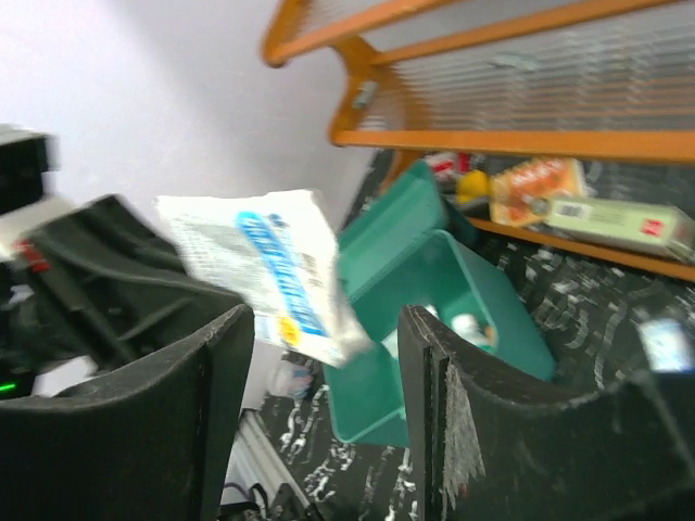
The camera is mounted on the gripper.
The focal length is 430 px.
Measured from the camera, pixel <307, 27> sits behind pixel <613, 251> by 122 mm.
The photo places pixel <140, 256> at a depth of 254 mm.
The photo places pixel <193, 54> at a depth of 658 mm.
The actual distance between pixel <475, 197> and pixel <193, 54> is close to 481 mm.
The distance of pixel <613, 251> from pixel <131, 365> is about 425 mm.
The nearer to the camera, of pixel <475, 197> and pixel <131, 365>, is pixel <131, 365>.
